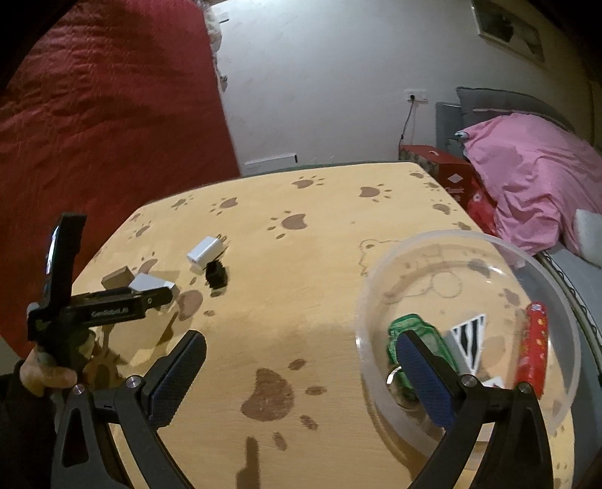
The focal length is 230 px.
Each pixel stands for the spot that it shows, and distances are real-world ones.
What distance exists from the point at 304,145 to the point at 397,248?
1.569 metres

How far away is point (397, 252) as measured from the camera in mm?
204

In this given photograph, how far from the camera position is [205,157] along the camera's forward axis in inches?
42.76

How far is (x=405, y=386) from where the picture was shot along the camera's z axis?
134mm

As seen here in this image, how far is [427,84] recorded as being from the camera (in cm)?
110.2

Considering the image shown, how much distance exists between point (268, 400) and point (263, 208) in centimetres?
29.9

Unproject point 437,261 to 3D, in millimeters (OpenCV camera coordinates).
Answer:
(149, -4, 227)

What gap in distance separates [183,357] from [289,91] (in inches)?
66.96

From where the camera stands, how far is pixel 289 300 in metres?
0.223

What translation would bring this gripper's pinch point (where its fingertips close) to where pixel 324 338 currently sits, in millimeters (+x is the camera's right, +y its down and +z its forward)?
(17, 24, 57)

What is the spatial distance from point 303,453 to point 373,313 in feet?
0.425

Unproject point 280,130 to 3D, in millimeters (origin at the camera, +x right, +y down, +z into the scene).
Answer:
(-153, -963, 1461)

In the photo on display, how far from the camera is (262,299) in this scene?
22.9 centimetres

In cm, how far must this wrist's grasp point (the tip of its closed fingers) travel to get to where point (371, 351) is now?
4.8

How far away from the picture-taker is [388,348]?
6.40 inches

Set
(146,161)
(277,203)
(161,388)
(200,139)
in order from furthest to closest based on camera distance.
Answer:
(200,139) > (146,161) > (277,203) > (161,388)

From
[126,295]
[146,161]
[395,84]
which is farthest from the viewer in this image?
[395,84]

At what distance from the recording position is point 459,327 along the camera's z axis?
13.5 centimetres

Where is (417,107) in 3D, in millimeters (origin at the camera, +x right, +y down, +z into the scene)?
(833, -1142, 1234)

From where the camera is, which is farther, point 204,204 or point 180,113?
point 180,113

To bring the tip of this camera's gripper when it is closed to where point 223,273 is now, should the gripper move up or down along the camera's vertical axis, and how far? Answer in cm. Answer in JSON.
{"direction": "up", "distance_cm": 2.7}

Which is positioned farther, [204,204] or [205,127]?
[205,127]

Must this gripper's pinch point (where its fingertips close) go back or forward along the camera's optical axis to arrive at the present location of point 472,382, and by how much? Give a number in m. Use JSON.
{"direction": "back", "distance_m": 0.069}

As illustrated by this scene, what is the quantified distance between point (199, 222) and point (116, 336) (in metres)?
0.241

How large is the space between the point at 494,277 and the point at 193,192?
615 mm

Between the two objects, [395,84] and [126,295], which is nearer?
[126,295]

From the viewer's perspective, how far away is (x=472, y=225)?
0.873ft
